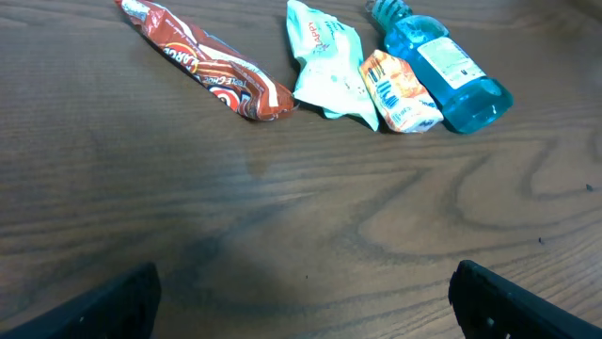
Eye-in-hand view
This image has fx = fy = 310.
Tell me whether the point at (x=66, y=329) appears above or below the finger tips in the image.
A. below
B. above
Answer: A. below
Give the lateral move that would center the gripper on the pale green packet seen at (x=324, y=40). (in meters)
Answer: 0.019 m right
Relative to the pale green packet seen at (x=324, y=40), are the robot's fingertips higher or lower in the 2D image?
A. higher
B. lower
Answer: B. lower
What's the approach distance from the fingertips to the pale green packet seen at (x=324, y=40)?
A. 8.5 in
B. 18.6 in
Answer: A. 8.5 in
